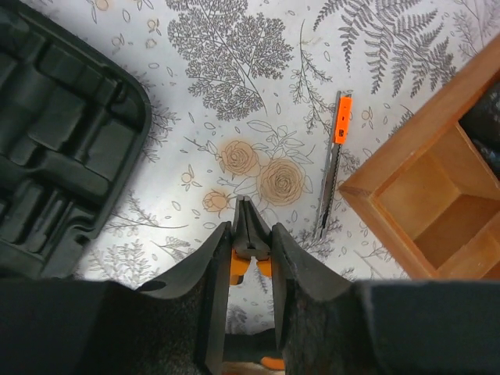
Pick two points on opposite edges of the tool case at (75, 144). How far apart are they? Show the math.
Actual size ≈ 14.5 cm
Endpoints: (75, 37), (75, 265)
Size in pixels = 265 − 37 = 228 px
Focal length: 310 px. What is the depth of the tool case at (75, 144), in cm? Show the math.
Depth = focal length × actual size ÷ size in pixels = 310 × 14.5 ÷ 228 = 19.7 cm
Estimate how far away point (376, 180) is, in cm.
22.5
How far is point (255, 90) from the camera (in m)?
0.24
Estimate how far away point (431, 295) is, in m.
0.03
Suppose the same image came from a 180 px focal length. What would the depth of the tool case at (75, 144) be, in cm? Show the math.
Depth = focal length × actual size ÷ size in pixels = 180 × 14.5 ÷ 228 = 11.4 cm
